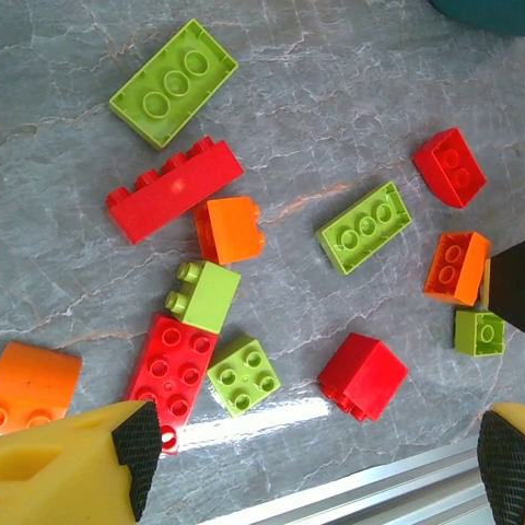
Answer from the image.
Input: Horizontally in the camera view, the space between the red lego at (199, 174) and the orange lego at (456, 272) lies on which side of the red lego at (199, 174), left or right?
Output: right
Input: If a card slides sideways across the lens and the lime oblong brick at (172, 86) is still visible after the orange lego at (456, 272) is hidden, which side did the card come from, right or left?
Output: right
Input: If horizontal pixel positions are counted from the image's right edge, is the lime oblong brick at (172, 86)'s value larger or smaller than the gripper's?
Output: larger
